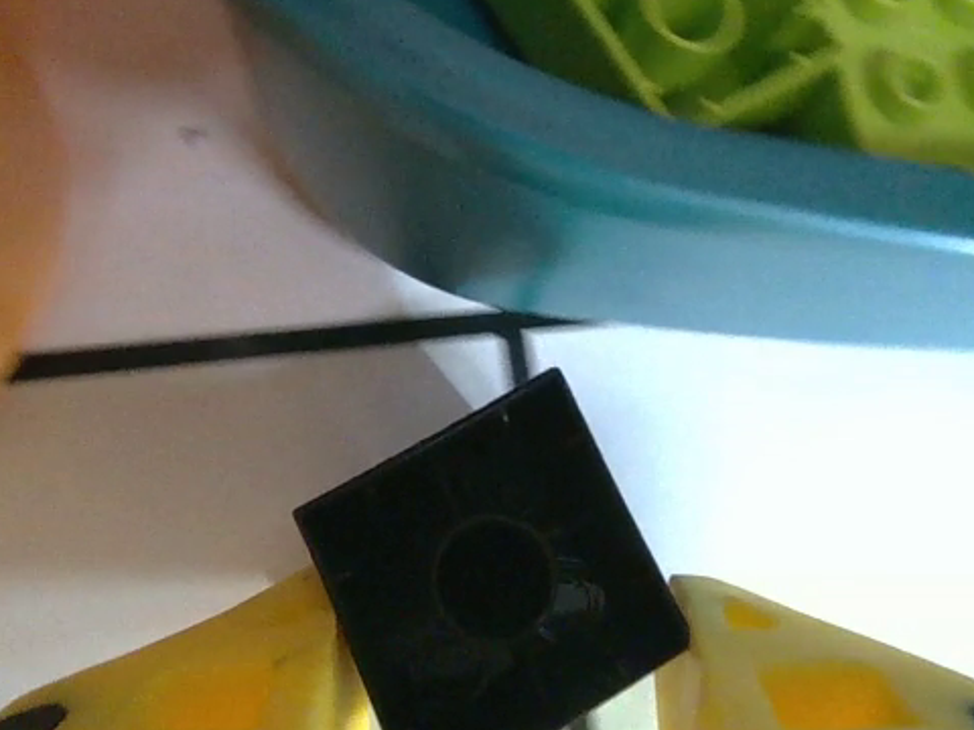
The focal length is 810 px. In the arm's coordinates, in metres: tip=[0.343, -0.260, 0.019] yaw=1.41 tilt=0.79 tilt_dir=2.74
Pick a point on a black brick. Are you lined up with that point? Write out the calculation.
Black brick: at (494, 580)
Spot straight below the gripper: (505, 623)
Gap right in the picture ≈ -0.005 m
Gap up in the picture ≈ 0.005 m
Picture right, in the arm's axes = (cos(yaw), sin(yaw)) = (cos(1.41), sin(1.41)) = (0.160, 0.987)
Picture up, in the arm's axes = (-sin(yaw), cos(yaw)) = (-0.987, 0.160)
Move = gap right × picture right + gap up × picture up = -0.005 × (0.160, 0.987) + 0.005 × (-0.987, 0.160) = (-0.006, -0.004) m
Goal = tip + move = (0.343, -0.260) + (-0.006, -0.004) = (0.337, -0.264) m
Distance to move = √((-0.006)² + (-0.004)²) = 0.007 m
Lined up (within 0.02 m)? 0.007 < 0.02, so yes
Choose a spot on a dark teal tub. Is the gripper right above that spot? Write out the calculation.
Dark teal tub: at (660, 226)
Spot straight below the gripper: (505, 623)
Gap right in the picture ≈ -0.002 m
Gap up in the picture ≈ 0.029 m
Picture right, in the arm's axes = (cos(yaw), sin(yaw)) = (cos(1.41), sin(1.41)) = (0.160, 0.987)
Picture up, in the arm's axes = (-sin(yaw), cos(yaw)) = (-0.987, 0.160)
Move = gap right × picture right + gap up × picture up = -0.002 × (0.160, 0.987) + 0.029 × (-0.987, 0.160) = (-0.029, 0.003) m
Goal = tip + move = (0.343, -0.260) + (-0.029, 0.003) = (0.314, -0.257) m
Distance to move = √((-0.029)² + 0.003²) = 0.029 m
Lined up (within 0.02 m)? 0.029 ≥ 0.02, so no
